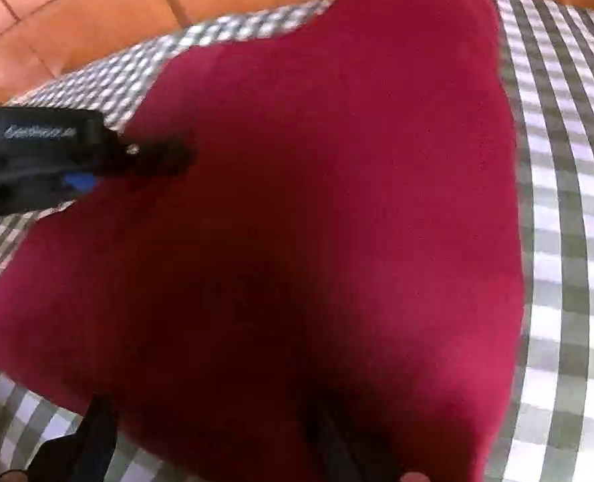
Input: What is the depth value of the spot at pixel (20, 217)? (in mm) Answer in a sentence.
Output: Measured from the camera, the spot at pixel (20, 217) is 300 millimetres away.
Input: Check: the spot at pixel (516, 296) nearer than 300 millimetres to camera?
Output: yes
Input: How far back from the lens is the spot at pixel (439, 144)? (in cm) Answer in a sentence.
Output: The range from the camera to the spot at pixel (439, 144) is 15.8 centimetres.
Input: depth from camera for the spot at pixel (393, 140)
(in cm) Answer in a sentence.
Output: From the lens, the spot at pixel (393, 140) is about 16.3 centimetres away.
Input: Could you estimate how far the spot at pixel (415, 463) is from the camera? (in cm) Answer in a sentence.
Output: The distance from the camera to the spot at pixel (415, 463) is 10.6 centimetres.
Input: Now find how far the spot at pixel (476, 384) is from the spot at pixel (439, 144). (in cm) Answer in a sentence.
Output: The segment joining the spot at pixel (439, 144) and the spot at pixel (476, 384) has a length of 9.2 centimetres.
